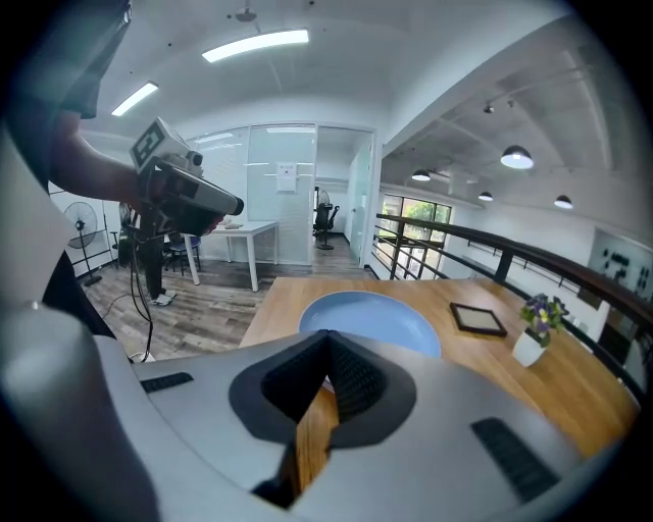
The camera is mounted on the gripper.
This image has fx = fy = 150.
<question>In this picture, how far from the camera is the point at (282, 232), in feet? Reply in plain English.</question>
<answer>The point at (282, 232) is at a depth of 8.3 feet.</answer>
<question>Guess how far the point at (411, 205) is from the lens. In feet, please. Reply in plain English.</question>
<answer>The distance between the camera and the point at (411, 205) comes out to 16.5 feet.</answer>
<question>what is distance of the point at (197, 295) to the camera
In feet, please. Reply in plain English.</question>
<answer>From where the picture was taken, the point at (197, 295) is about 5.1 feet away.</answer>
<question>Taking 7.1 feet as the threshold, is the point at (421, 189) beyond it from the camera? (Y/N)</question>
<answer>Y</answer>
<question>Depth estimate for the point at (311, 209), please. In feet, please. Reply in plain English.</question>
<answer>The estimated depth of the point at (311, 209) from the camera is 7.9 feet.</answer>
<question>What's the distance from my viewpoint to the point at (335, 138), in feet? Reply in plain English.</question>
<answer>Seen from the camera, the point at (335, 138) lies at a depth of 8.1 feet.</answer>
<question>How far does the camera sit from the point at (249, 163), in feet? Reply in plain English.</question>
<answer>Looking through the camera, the point at (249, 163) is about 6.9 feet away.</answer>
